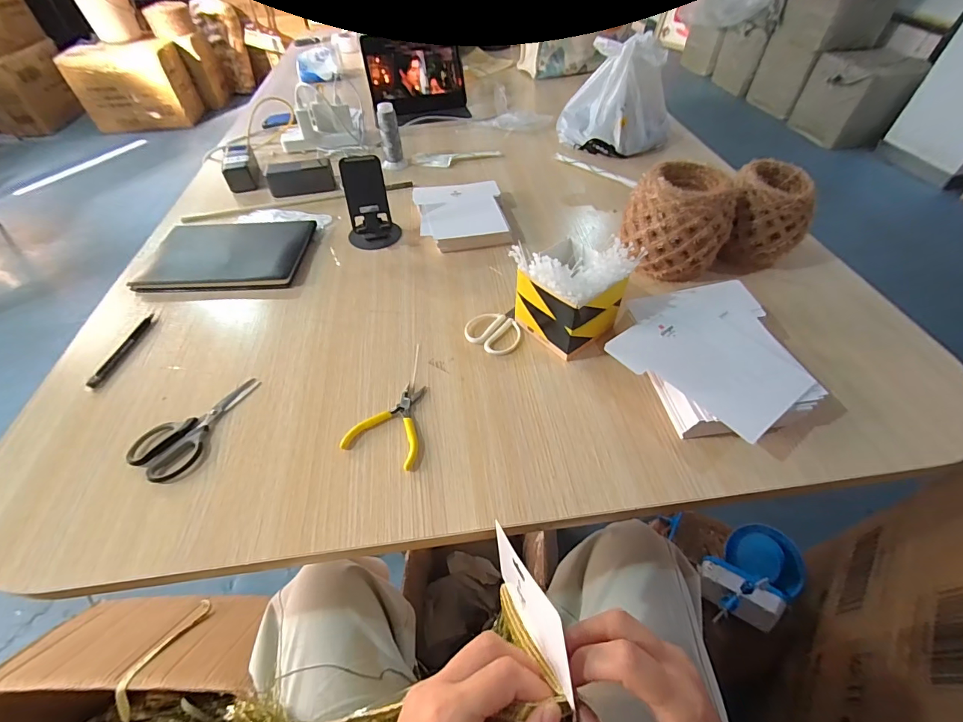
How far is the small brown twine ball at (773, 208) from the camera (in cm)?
65.7
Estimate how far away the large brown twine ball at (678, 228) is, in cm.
64.4
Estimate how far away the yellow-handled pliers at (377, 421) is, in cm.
49.6
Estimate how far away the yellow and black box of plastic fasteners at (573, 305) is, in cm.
54.4
